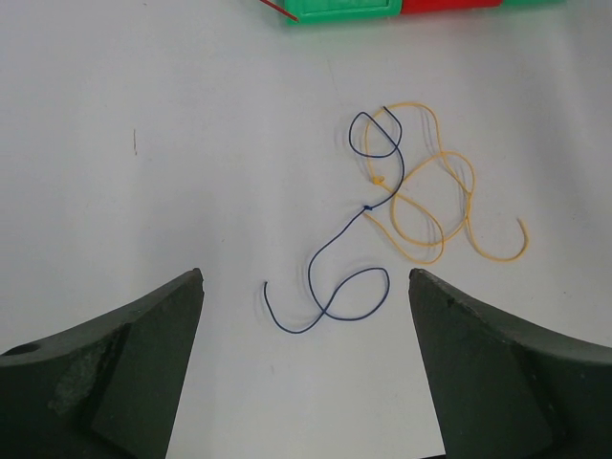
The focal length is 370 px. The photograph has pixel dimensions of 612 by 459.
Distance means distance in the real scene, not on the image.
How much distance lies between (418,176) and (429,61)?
0.441 feet

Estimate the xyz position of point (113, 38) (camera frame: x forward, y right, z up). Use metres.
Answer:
(0.360, -0.191, 0.189)

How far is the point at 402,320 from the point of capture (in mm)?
360

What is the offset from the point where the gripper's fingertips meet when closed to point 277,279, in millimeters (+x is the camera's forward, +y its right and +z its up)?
(199, -27, -26)

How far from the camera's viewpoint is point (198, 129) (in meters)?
0.359

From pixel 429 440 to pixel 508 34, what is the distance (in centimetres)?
44.9

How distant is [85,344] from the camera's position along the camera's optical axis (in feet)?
0.252

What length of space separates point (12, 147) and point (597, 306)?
23.41 inches

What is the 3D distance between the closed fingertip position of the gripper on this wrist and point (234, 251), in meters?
0.208

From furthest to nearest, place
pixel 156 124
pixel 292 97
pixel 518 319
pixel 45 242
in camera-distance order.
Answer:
pixel 292 97 > pixel 156 124 > pixel 45 242 > pixel 518 319

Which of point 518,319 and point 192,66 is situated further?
point 192,66

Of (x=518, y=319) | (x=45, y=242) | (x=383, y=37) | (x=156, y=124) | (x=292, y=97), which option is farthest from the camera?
(x=383, y=37)

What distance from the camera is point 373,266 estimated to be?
364 mm

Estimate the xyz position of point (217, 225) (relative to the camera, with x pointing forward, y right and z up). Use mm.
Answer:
(347, -85, 7)

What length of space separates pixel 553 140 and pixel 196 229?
1.310ft

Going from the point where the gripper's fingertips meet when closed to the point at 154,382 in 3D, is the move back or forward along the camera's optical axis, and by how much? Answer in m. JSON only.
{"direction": "back", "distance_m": 0.047}

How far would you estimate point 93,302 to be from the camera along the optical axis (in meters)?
0.320

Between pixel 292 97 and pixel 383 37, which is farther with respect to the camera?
pixel 383 37

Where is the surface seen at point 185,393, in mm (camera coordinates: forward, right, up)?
(321, -107, -139)

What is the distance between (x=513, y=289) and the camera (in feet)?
1.254

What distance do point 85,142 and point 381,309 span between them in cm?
31.7

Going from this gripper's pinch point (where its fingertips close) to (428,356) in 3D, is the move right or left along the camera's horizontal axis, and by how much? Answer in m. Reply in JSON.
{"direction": "right", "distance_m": 0.042}

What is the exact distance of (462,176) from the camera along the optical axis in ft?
1.290

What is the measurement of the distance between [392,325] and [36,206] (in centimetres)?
34.0

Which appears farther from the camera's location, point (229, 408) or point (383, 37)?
point (383, 37)

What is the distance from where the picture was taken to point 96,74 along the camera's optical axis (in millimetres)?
352

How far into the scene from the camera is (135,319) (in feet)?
0.308
